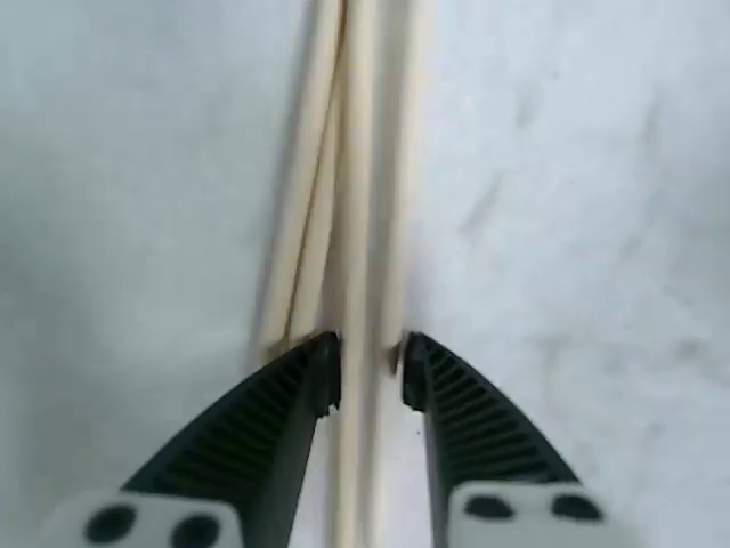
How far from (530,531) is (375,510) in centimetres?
9.2

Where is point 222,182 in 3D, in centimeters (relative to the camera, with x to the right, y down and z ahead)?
(-3.6, -2.3, 13.8)

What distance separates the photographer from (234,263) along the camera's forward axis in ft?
0.47

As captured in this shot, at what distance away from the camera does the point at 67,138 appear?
139mm

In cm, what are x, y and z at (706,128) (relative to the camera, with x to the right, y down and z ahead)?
(8.1, -3.3, 12.1)

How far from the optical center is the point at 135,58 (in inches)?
5.18

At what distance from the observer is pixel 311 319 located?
0.14 meters

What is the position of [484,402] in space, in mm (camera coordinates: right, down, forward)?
(26, 27, 106)

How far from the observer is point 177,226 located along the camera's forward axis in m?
0.14

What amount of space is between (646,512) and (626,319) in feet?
0.20

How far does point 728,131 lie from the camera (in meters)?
0.12

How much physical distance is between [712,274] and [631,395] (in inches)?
1.52

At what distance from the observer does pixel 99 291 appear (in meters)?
0.15

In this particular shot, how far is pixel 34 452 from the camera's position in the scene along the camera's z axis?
0.17 metres

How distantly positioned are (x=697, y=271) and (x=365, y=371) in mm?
90

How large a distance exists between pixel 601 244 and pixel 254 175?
0.302 ft

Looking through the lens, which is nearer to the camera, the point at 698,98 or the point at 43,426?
the point at 698,98

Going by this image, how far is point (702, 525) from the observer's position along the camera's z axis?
0.15m

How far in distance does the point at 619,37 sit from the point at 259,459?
0.389 feet
